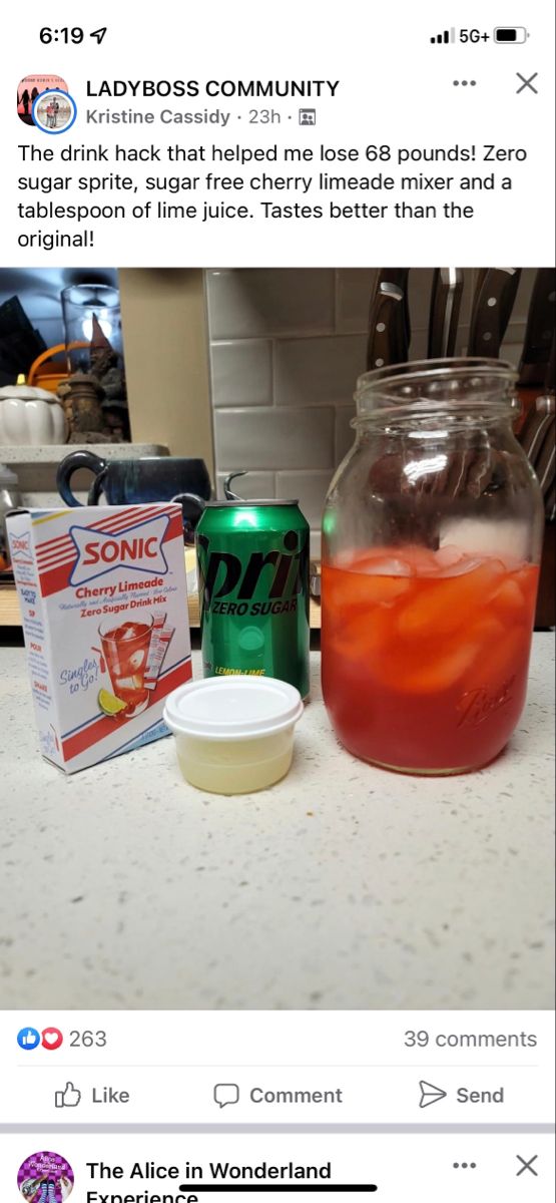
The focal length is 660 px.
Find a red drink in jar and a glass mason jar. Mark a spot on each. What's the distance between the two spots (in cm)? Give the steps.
Red drink in jar: at (425, 654), depth ≈ 31.3 cm
Glass mason jar: at (430, 567), depth ≈ 31.9 cm
Gap across the image ≈ 4.1 cm
Depth gap = 31.9 − 31.3 = 0.6 cm
Total distance = √(gap across the image² + depth gap²) = √(4.1² + 0.6²) = 4.1 cm
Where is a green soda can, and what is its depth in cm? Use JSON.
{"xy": [255, 589], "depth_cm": 38.2}
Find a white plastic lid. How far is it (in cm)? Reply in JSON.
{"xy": [232, 708], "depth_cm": 34.4}
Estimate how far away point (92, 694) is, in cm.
35.3
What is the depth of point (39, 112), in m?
0.40
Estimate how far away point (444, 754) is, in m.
0.33
